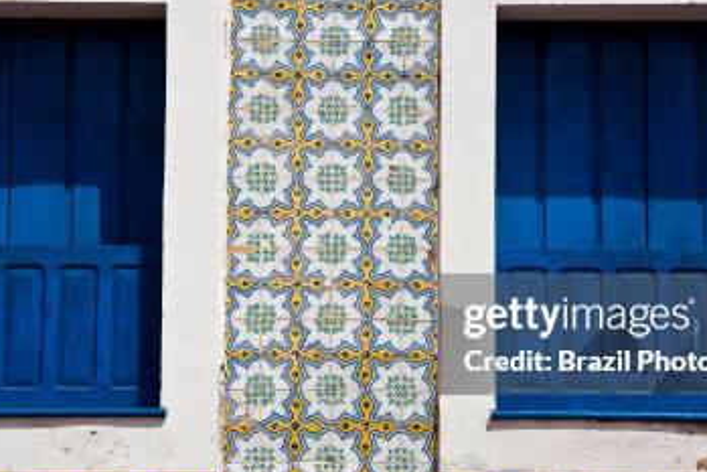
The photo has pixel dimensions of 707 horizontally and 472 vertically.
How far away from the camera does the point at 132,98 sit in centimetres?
752

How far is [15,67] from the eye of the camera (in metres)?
7.52

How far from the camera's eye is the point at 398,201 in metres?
7.34

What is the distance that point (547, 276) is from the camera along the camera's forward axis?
7.39m

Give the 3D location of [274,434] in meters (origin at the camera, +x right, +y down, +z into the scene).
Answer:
(-0.33, 0.82, 7.25)

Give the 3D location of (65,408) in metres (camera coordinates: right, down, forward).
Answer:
(-1.19, 0.71, 7.28)

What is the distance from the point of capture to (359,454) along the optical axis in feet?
23.8

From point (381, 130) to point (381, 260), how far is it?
0.54 metres

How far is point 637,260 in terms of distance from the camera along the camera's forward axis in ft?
24.2

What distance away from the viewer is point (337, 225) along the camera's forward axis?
24.0 ft

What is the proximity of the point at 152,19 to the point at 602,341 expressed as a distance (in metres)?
2.35

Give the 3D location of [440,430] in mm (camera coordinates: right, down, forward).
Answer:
(356, 796, 7225)

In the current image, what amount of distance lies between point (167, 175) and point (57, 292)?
0.68 metres

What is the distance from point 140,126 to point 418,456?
183cm

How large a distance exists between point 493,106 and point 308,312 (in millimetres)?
1156

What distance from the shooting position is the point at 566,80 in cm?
758

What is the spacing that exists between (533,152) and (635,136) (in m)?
0.44

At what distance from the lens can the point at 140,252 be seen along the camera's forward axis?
735cm
